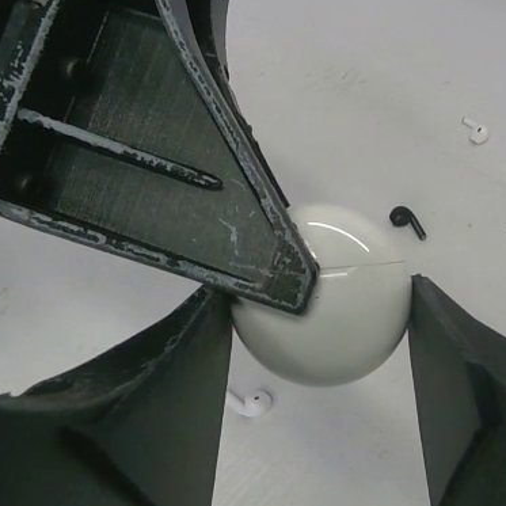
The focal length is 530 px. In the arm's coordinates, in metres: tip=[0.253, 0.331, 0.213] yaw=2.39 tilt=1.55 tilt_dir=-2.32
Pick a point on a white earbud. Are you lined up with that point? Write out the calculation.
White earbud: pixel (258, 404)
Spot straight below the gripper: (322, 288)
Offset right in the picture: about -0.067 m
Offset up in the picture: about 0.038 m, ignoring height (the point only appears below the landing spot because of the viewpoint)
Picture right, in the arm's axes = (cos(yaw), sin(yaw)) = (cos(2.39), sin(2.39)) = (-0.731, 0.683)
Picture up, in the arm's axes = (-sin(yaw), cos(yaw)) = (-0.683, -0.731)
Move = offset right * picture right + offset up * picture up = -0.067 * (-0.731, 0.683) + 0.038 * (-0.683, -0.731) = (0.023, -0.074) m
Goal = tip + move = (0.253, 0.331) + (0.023, -0.074) = (0.276, 0.257) m
Distance to move = sqrt(0.023^2 + (-0.074)^2) = 0.077 m
Lined up (within 0.02 m)? 0.077 >= 0.02, so no
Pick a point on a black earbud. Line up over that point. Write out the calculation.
Black earbud: pixel (402, 216)
Spot straight below the gripper: (322, 288)
Offset right in the picture: about 0.035 m
Offset up in the picture: about 0.175 m
Picture right, in the arm's axes = (cos(yaw), sin(yaw)) = (cos(2.39), sin(2.39)) = (-0.731, 0.683)
Picture up, in the arm's axes = (-sin(yaw), cos(yaw)) = (-0.683, -0.731)
Move = offset right * picture right + offset up * picture up = 0.035 * (-0.731, 0.683) + 0.175 * (-0.683, -0.731) = (-0.145, -0.104) m
Goal = tip + move = (0.253, 0.331) + (-0.145, -0.104) = (0.108, 0.227) m
Distance to move = sqrt((-0.145)^2 + (-0.104)^2) = 0.178 m
Lined up before moving (within 0.02 m)? 0.178 >= 0.02, so no
